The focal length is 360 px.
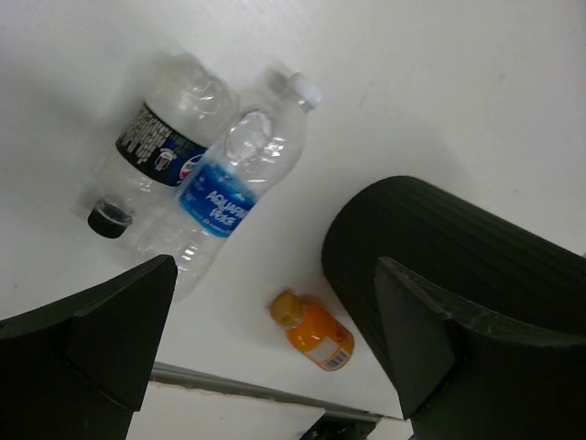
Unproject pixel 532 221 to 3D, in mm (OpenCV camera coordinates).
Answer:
(431, -4, 622)

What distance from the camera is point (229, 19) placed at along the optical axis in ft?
0.92

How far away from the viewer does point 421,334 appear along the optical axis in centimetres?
9.7

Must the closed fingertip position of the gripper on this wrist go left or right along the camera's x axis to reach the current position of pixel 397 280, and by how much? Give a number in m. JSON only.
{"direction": "right", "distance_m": 0.042}

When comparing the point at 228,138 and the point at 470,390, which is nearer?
the point at 470,390

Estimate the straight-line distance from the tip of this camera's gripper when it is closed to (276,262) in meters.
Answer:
0.28

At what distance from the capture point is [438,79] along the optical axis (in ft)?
1.27

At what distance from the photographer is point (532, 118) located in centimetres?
48.4

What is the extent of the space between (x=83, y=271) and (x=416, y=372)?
332mm

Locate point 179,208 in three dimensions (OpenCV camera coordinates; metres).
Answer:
(-0.096, -0.013, 0.321)

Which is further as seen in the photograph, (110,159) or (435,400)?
(110,159)

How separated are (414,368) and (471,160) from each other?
447 millimetres

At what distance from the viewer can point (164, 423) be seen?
49.7 centimetres

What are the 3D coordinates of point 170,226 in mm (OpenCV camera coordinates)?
(-111, 3, 347)

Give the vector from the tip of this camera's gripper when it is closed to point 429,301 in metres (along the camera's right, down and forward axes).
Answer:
(0.043, 0.004, -0.054)

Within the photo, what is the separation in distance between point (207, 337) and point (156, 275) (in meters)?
0.35

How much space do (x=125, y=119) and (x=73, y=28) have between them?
0.07m

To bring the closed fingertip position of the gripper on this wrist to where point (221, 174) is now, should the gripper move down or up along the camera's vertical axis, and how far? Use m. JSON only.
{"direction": "up", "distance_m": 0.057}

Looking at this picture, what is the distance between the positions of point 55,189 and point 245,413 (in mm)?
442

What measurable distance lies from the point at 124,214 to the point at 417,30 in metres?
0.32

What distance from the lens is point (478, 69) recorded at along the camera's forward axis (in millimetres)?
403

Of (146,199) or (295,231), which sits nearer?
(146,199)

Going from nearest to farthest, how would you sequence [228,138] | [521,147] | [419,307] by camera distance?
1. [419,307]
2. [228,138]
3. [521,147]

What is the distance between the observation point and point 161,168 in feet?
0.86

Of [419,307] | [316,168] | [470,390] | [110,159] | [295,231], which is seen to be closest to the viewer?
[470,390]

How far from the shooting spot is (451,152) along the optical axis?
17.91 inches

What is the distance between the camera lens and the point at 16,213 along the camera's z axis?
29.1cm
